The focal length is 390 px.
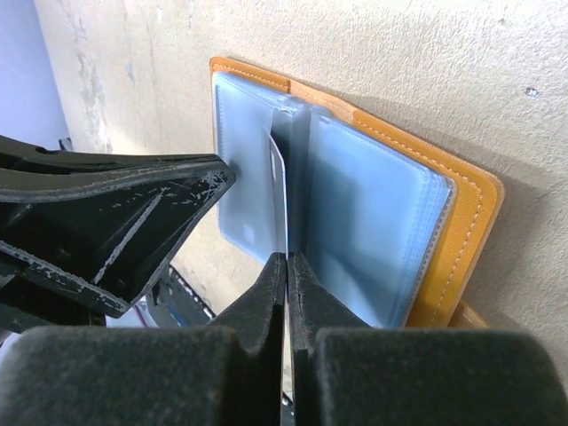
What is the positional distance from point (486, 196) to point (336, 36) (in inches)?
3.05

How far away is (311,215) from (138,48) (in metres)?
0.211

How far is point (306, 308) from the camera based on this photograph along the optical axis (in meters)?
0.088

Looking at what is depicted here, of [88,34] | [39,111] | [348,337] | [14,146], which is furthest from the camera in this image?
[39,111]

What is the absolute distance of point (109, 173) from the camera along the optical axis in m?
0.162

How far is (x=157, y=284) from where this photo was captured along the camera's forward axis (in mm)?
427

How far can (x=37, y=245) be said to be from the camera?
15.1 cm

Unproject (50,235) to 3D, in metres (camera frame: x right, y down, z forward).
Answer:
(-0.094, 0.009, 0.156)

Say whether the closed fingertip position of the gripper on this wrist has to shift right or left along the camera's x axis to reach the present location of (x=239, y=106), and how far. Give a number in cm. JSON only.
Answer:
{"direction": "left", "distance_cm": 2.2}

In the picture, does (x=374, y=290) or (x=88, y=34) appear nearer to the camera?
(x=374, y=290)

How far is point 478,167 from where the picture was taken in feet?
0.364

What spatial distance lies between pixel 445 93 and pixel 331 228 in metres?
0.064

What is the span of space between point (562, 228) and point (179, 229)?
150mm

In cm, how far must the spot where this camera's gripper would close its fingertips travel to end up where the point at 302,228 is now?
2.2

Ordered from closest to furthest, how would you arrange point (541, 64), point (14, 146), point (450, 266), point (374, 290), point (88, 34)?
point (541, 64) < point (450, 266) < point (374, 290) < point (14, 146) < point (88, 34)

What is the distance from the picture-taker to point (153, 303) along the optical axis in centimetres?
46.0

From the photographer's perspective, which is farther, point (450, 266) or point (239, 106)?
point (239, 106)

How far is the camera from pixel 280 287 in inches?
4.09

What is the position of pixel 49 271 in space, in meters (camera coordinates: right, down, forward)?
(-0.092, 0.023, 0.150)

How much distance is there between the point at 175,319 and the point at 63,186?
29.3cm

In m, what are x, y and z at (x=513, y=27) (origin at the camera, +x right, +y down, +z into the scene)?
(0.057, -0.046, 0.094)

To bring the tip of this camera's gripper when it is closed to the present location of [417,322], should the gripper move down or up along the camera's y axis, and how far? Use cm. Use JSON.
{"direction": "down", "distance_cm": 2.0}

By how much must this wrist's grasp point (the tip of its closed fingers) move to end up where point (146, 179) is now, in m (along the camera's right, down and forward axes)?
(-0.059, -0.032, 0.015)

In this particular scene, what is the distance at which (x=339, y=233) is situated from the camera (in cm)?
14.9

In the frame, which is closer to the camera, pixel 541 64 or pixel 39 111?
pixel 541 64

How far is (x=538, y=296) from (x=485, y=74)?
0.211ft

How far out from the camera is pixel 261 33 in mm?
170
